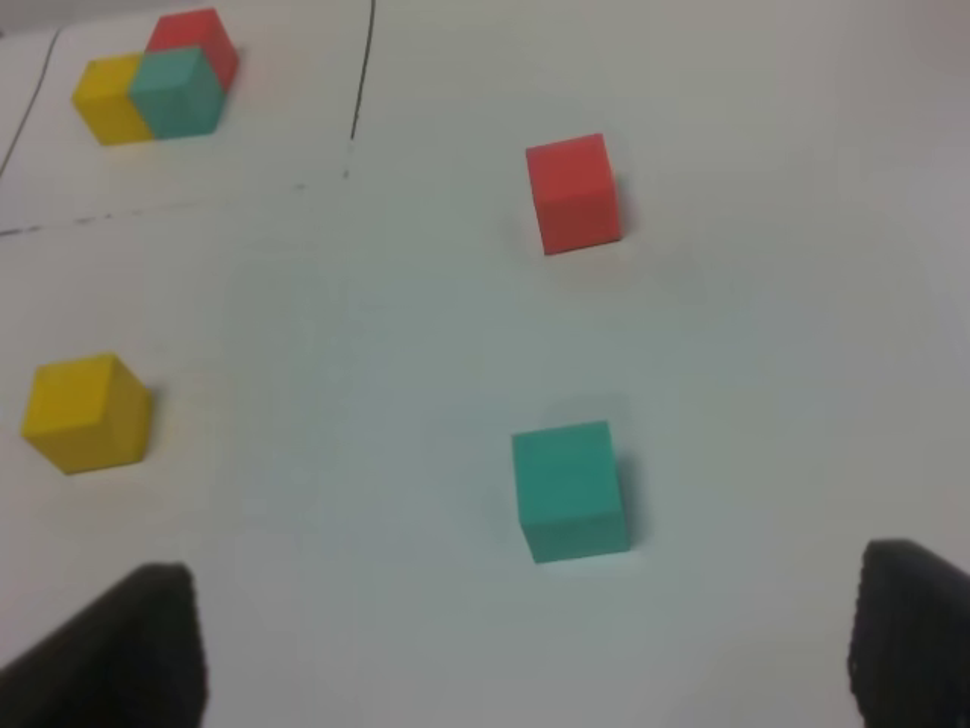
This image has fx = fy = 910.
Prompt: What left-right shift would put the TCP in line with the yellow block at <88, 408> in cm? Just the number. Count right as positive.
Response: -18.0

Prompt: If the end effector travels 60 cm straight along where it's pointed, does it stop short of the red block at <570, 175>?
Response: no

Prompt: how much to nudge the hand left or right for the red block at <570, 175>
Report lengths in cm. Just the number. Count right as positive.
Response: +4.1

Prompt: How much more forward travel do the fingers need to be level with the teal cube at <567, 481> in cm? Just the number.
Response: 20.9

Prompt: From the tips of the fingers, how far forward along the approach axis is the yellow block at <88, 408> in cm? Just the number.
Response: 27.6

